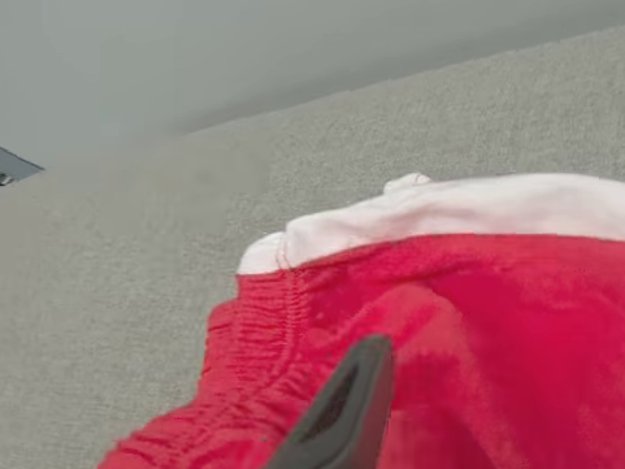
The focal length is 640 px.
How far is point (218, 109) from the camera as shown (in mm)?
750

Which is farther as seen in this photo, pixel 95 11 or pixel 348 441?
pixel 95 11

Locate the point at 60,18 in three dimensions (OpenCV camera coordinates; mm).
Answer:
(-221, -197, 675)

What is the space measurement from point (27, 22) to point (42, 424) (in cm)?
49.6

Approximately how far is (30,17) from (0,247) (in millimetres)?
323

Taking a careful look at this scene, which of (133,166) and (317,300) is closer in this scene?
(317,300)

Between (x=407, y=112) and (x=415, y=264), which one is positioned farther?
(x=407, y=112)

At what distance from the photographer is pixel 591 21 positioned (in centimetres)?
47.9

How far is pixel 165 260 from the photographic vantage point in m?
0.326

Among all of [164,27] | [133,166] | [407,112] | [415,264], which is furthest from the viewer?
[164,27]

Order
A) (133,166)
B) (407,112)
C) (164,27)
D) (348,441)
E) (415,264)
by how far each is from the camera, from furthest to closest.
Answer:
1. (164,27)
2. (133,166)
3. (407,112)
4. (415,264)
5. (348,441)

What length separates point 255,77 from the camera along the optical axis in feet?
2.228

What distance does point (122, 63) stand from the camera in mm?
716

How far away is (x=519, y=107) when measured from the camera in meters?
0.245

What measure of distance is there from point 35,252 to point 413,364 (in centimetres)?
31.6

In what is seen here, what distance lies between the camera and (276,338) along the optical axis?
0.589 ft

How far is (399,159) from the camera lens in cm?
27.0

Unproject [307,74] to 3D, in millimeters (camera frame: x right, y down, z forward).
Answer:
(-4, -154, 651)

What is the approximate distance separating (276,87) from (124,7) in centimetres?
14.5

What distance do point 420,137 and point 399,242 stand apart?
0.111 metres

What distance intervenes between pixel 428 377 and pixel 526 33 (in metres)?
0.444

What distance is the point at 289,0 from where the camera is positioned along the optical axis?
567 millimetres

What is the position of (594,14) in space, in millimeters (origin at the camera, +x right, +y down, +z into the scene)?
(217, -177, 474)
